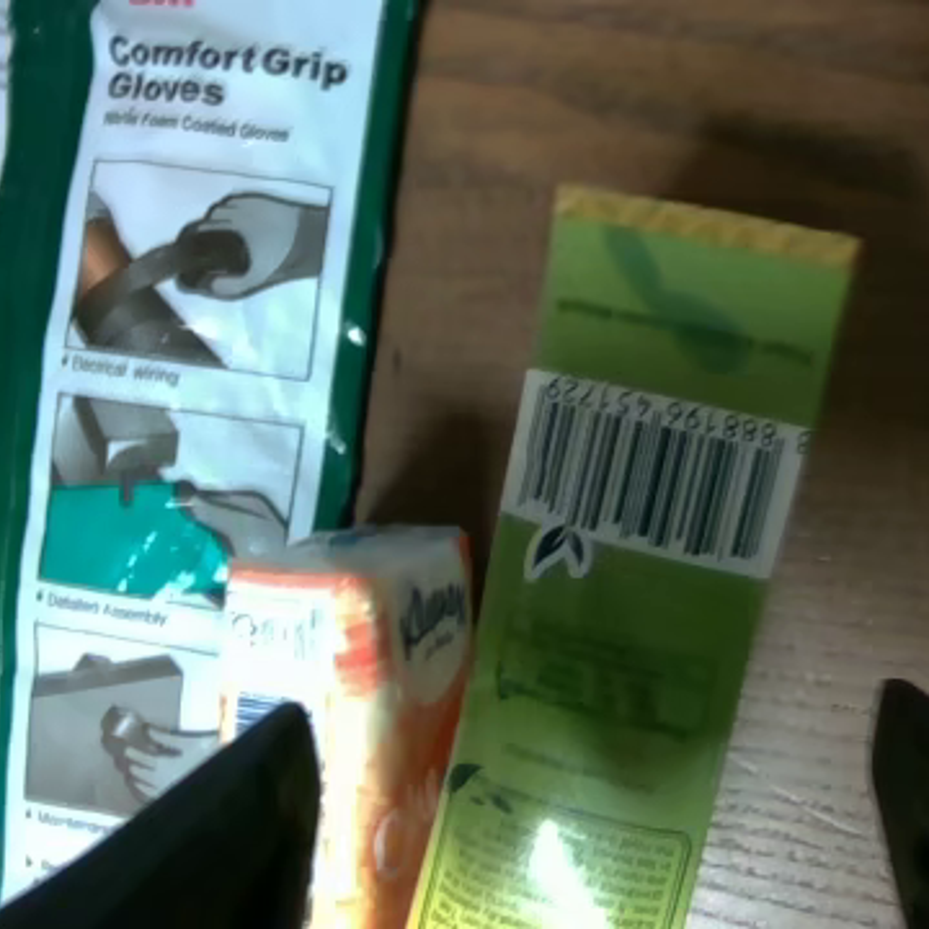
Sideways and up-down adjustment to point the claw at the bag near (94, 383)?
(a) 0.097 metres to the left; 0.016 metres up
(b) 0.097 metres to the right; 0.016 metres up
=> (a) 0.097 metres to the left; 0.016 metres up
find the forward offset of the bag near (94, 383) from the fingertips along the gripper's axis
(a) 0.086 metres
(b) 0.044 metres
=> (a) 0.086 metres
